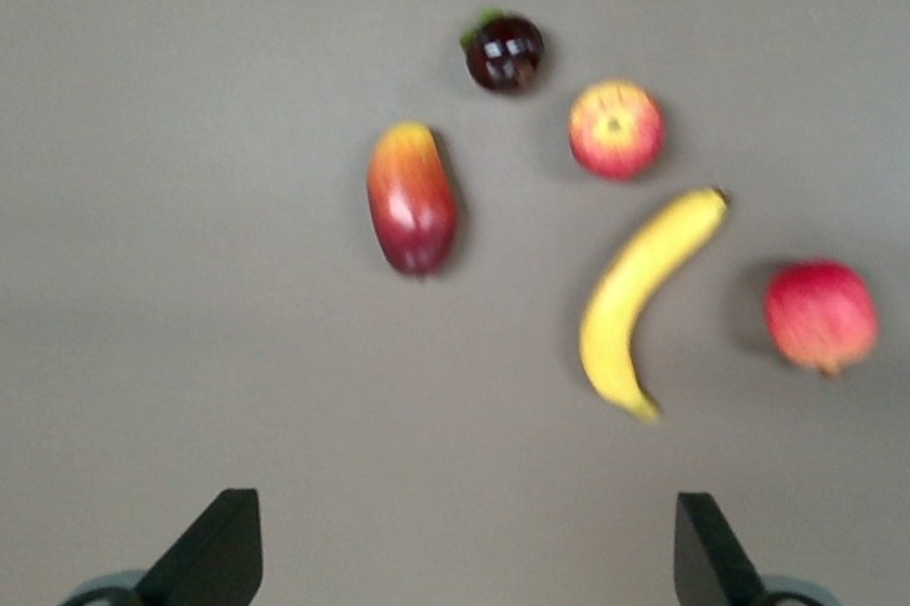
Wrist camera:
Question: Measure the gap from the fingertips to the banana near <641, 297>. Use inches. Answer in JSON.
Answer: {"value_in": 15.8}

